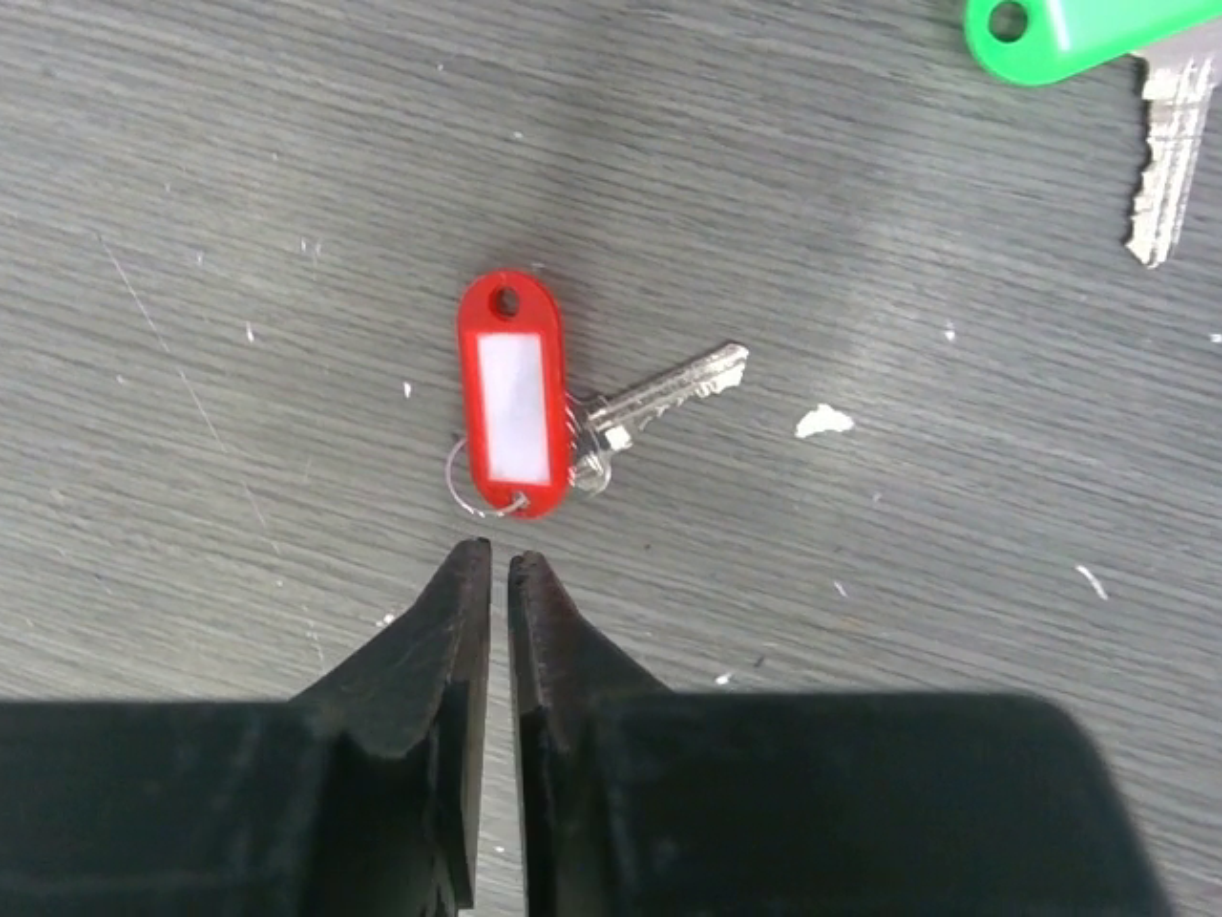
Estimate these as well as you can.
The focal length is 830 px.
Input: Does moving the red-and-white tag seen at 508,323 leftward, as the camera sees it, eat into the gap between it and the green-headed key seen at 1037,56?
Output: No.
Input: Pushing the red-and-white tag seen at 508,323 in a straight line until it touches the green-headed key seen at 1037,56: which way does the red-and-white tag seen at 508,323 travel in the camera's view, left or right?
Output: Right.
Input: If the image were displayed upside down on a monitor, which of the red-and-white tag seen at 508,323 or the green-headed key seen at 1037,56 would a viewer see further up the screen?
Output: The red-and-white tag.
